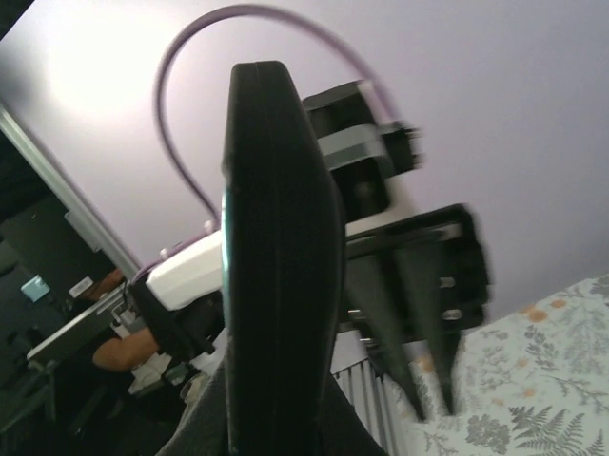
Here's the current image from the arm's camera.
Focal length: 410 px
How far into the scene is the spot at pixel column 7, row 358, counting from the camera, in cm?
The depth is 310.8 centimetres.
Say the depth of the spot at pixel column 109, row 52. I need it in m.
I'd estimate 0.697 metres.
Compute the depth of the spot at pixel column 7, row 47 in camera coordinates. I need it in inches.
27.6 inches or so.
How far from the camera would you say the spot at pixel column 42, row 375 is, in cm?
Looks like 319.4 centimetres.
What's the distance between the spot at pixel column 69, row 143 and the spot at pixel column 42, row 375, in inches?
It comes to 129.8 inches.
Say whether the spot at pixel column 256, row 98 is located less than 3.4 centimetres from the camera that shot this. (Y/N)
N
